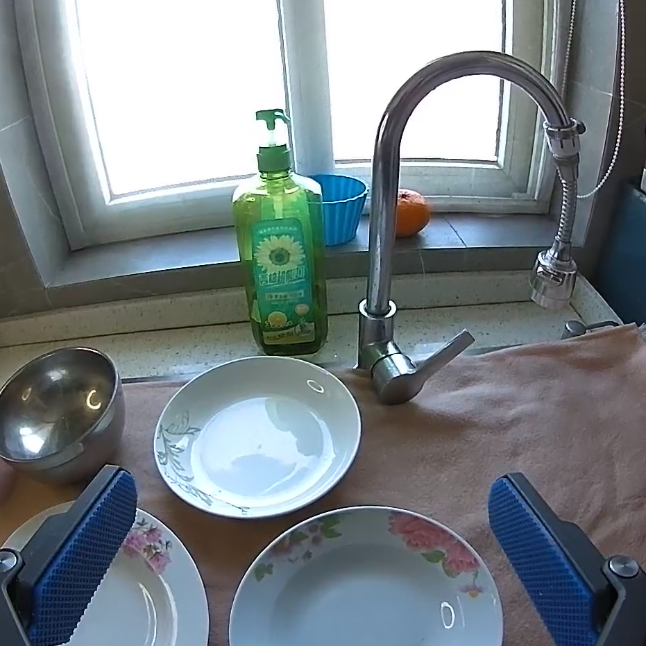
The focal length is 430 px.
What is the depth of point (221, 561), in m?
0.295
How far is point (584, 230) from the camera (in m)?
0.521
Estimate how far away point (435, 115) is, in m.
0.589
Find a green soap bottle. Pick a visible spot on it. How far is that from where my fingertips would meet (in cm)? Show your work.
Where the fingertips would meet: at (313, 468), depth ≈ 12.9 cm
Green soap bottle: at (278, 214), depth ≈ 39.7 cm
Forward = object depth − fingertip depth = 39.7 − 12.9 = 26.8 cm
Right of the fingertips ≈ -3.1 cm
Down from the fingertips ≈ -16.7 cm
Straight-line distance = √(forward² + right² + down²) = √(26.8² + (-3.1)² + (-16.7)²) = 31.7 cm
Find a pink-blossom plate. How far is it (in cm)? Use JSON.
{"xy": [367, 624], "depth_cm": 25.3}
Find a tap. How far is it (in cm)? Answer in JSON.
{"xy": [397, 379], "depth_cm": 38.2}
